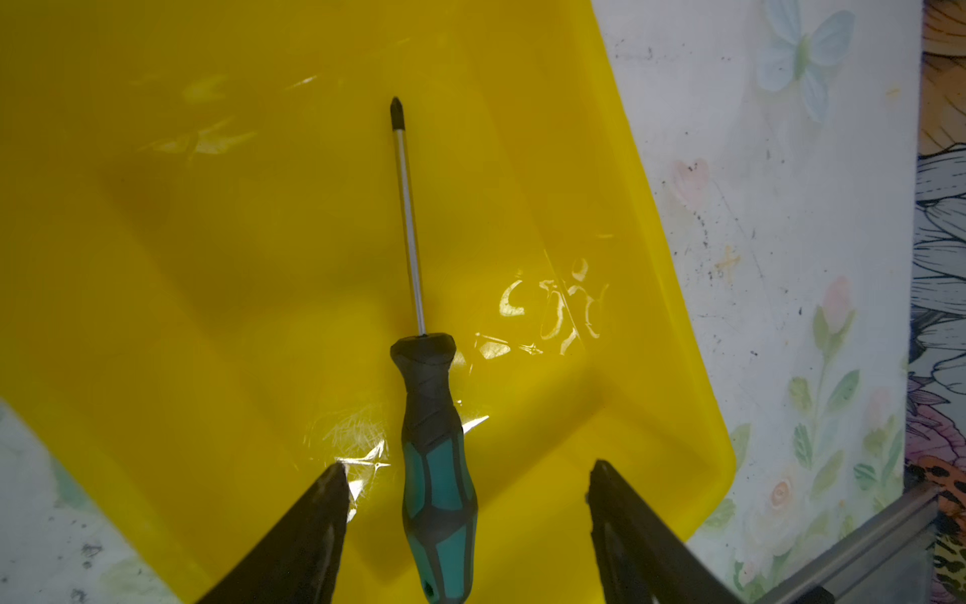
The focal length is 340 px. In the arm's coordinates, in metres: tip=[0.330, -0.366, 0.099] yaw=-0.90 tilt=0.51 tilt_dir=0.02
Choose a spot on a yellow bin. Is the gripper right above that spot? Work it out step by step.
Yellow bin: at (208, 261)
Where the gripper would land: (445, 438)
Gap right in the image: about -0.084 m
Gap up in the image: about 0.060 m
Image right, in the arm's axes = (cos(yaw), sin(yaw)) = (cos(-0.90), sin(-0.90)) = (0.622, -0.783)
Image up, in the arm's axes = (-sin(yaw), cos(yaw)) = (0.783, 0.622)
Move = gap right * image right + gap up * image up = -0.084 * (0.622, -0.783) + 0.060 * (0.783, 0.622) = (-0.005, 0.103) m
Goal = tip + move = (0.330, -0.366) + (-0.005, 0.103) = (0.325, -0.263) m
Length of the move = sqrt((-0.005)^2 + 0.103^2) = 0.103 m
Lined up (within 0.02 m)? 0.103 >= 0.02, so no
